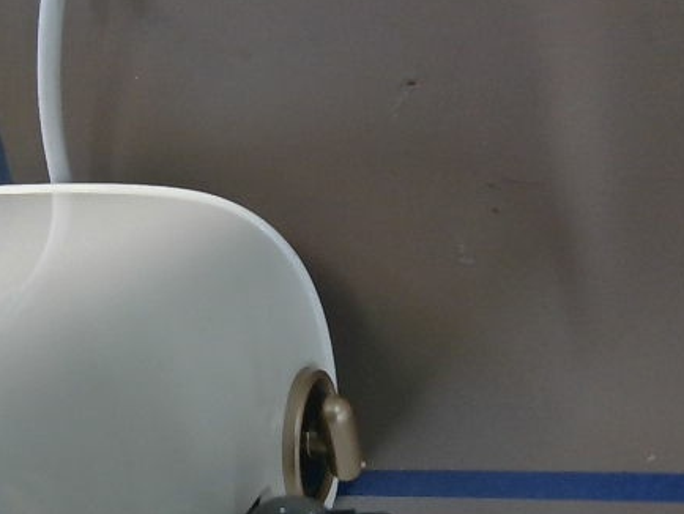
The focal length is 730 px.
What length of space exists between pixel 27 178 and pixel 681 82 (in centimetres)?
21.0

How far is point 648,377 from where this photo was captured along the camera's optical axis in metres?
0.218

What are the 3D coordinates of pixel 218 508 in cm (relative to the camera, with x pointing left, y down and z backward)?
(2.6, 5.3, -15.2)

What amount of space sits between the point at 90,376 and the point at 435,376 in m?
0.128

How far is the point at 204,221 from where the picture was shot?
196 millimetres

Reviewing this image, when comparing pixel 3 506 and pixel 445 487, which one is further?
pixel 445 487

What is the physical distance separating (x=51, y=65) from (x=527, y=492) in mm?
206

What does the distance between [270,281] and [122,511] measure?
81mm

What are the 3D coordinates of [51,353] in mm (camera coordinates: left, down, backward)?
(54, 18, -132)

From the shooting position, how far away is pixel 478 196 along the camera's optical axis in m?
0.218

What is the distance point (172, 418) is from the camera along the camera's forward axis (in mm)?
147

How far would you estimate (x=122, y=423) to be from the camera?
0.136 meters

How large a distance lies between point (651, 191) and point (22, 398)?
0.168 metres

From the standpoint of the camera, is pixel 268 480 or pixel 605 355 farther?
pixel 605 355

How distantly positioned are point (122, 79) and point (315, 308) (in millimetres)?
101

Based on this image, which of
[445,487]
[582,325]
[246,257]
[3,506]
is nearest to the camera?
[3,506]

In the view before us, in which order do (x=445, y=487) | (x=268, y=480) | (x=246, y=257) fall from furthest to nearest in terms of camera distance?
(x=445, y=487) > (x=246, y=257) > (x=268, y=480)

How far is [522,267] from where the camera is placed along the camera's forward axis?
220 mm

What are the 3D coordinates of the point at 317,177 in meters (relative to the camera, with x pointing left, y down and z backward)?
(0.008, -0.025, -0.230)

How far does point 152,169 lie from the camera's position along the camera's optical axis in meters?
0.244

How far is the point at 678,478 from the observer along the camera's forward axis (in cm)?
22.3

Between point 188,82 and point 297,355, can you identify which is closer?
point 297,355

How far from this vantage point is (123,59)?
0.779 feet
